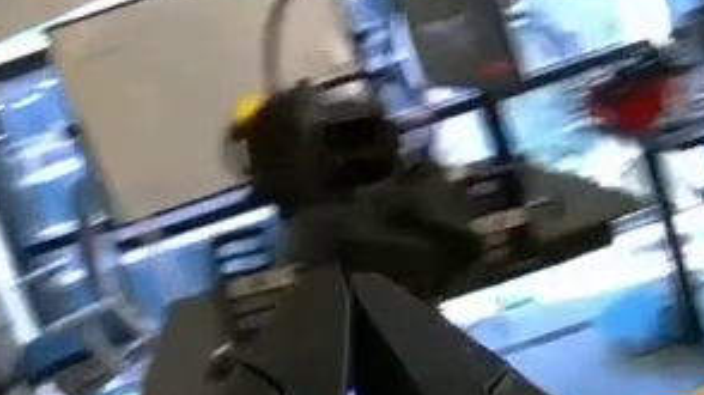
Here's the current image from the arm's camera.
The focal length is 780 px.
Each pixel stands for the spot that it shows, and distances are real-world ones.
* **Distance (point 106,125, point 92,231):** 0.46 metres.
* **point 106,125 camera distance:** 3.09 metres.
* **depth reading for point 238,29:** 3.08 metres.
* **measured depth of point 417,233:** 0.41 metres.
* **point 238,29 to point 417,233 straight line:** 2.80 metres.
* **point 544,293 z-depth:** 3.46 metres.
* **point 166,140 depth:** 3.13 metres.
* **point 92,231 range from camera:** 3.21 metres.
